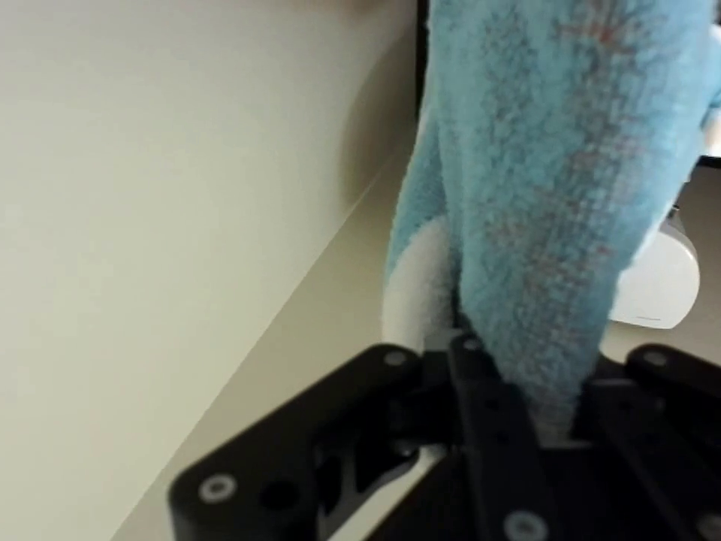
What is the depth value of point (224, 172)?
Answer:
30.2 inches
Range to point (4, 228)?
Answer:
19.1 inches
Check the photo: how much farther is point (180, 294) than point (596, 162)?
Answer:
24.8 inches
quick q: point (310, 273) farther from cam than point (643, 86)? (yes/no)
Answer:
Yes
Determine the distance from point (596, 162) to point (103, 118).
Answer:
22.2 inches
